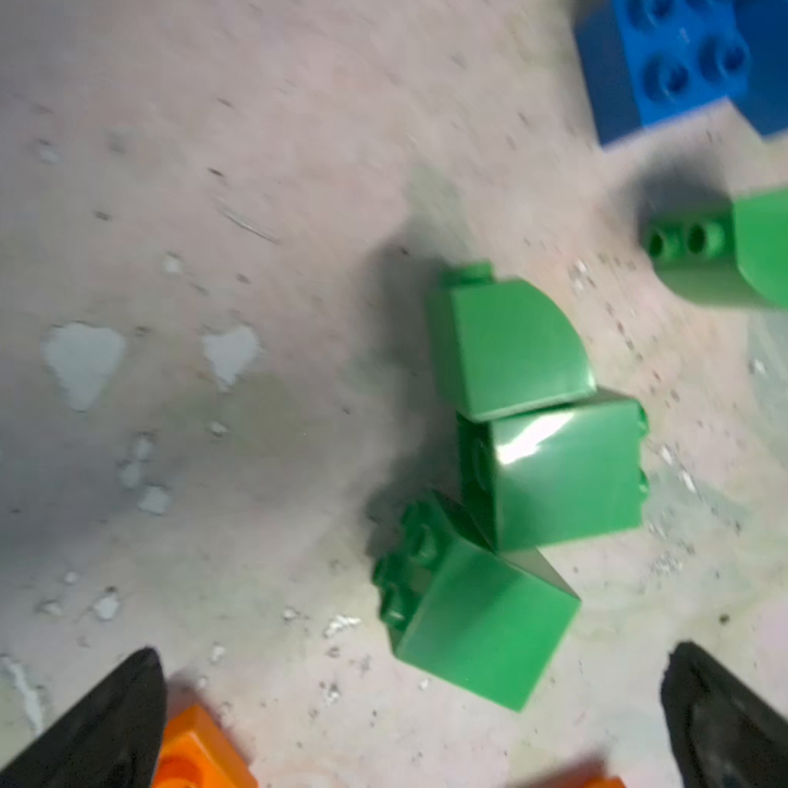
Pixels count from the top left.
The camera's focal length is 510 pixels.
How far left or right, up or down, and forward or back must the fingertips move to reach the orange lego at pixel (198, 757) (centimeters)? Number only. Use signs: + is left and up and forward. (5.6, -6.0, 1.9)
How far to the side of the end effector does the square green brick at pixel (479, 610) lie (centimeters)? Number only. Use signs: + is left. -1.8
I'd like the distance from the camera to the square green brick at pixel (479, 610). I need it in centimeters. Number only. 12.5
